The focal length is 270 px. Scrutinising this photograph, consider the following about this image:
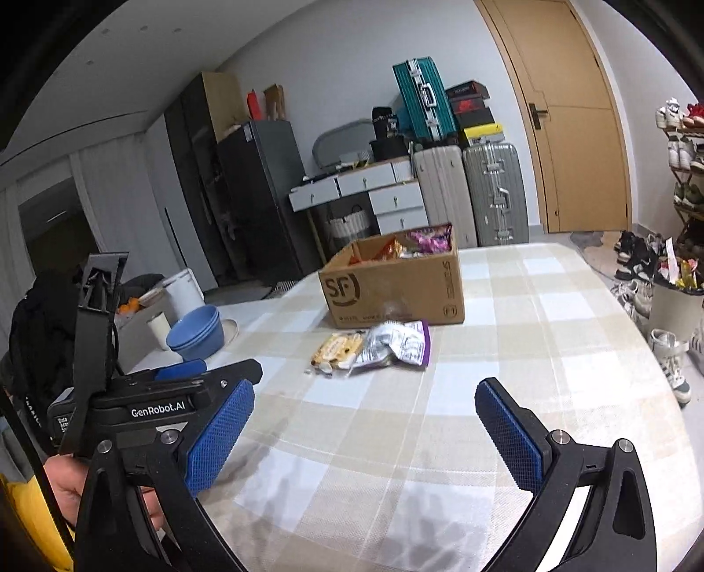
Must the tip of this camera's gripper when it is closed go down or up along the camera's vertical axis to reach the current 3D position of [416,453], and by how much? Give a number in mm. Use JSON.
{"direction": "down", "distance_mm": 95}

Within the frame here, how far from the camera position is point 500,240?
1568 mm

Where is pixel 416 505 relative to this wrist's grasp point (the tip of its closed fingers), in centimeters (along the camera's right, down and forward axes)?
(4.0, 11.9, 3.4)

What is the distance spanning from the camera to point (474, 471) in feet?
0.573

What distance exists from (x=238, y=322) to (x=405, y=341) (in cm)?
72.9

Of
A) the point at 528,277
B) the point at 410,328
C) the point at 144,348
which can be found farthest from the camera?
the point at 144,348

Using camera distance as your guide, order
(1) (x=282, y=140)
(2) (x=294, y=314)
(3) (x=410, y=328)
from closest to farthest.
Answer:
(3) (x=410, y=328)
(2) (x=294, y=314)
(1) (x=282, y=140)

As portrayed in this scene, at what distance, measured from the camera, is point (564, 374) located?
22.1cm

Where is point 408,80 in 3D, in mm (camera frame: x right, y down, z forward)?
(285, -1456, 1293)

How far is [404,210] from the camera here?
1.731 m

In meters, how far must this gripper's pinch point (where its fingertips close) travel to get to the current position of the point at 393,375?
0.192

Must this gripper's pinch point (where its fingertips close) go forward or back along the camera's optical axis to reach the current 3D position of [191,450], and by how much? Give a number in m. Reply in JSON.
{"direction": "back", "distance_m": 0.070}

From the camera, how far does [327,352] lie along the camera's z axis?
14.48 inches

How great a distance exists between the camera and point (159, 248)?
8.879 ft

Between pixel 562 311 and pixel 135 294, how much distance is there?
201.2 cm

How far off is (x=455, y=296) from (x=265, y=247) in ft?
7.372

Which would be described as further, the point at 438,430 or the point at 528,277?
the point at 528,277

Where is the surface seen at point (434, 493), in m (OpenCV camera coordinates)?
(0.055, 0.149, 0.168)

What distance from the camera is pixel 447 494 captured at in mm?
164

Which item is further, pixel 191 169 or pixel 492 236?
pixel 191 169

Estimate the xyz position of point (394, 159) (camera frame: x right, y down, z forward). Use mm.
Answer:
(200, -958, 1597)

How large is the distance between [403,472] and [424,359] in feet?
0.466

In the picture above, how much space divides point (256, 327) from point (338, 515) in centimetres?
45.6

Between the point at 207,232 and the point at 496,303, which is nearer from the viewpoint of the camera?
the point at 496,303

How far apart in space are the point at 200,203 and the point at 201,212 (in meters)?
0.108

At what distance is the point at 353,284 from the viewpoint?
0.382 meters

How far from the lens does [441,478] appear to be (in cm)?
17.9
